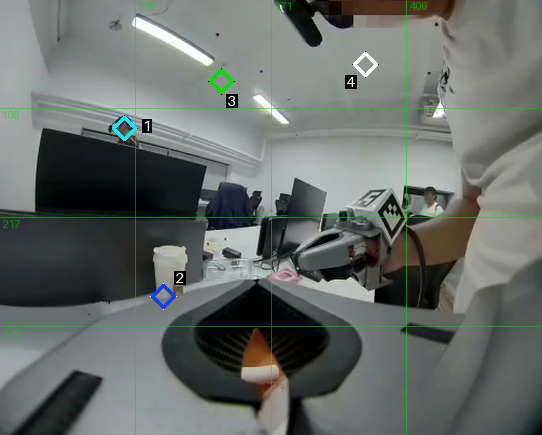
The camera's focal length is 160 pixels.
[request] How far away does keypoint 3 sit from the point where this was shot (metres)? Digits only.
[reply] 2.62
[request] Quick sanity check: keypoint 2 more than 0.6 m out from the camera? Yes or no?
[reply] No
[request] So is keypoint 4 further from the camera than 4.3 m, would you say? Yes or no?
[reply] No
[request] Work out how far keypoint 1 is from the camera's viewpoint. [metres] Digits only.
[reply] 1.25
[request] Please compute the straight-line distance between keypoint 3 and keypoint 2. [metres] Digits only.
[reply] 3.88
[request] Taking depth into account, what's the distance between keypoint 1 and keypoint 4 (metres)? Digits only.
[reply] 3.76
